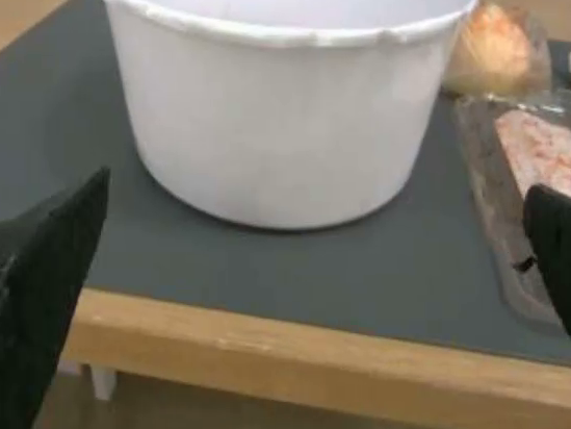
* **nearer item, the point at (x=71, y=228) vs the point at (x=247, y=39):** the point at (x=71, y=228)
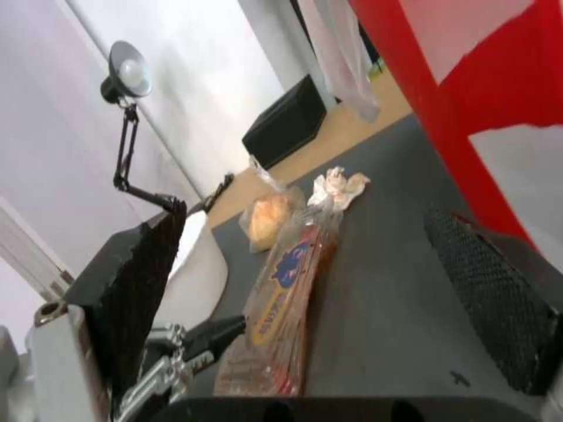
* **nearer item, the point at (x=348, y=306) vs the point at (x=316, y=27):** the point at (x=316, y=27)
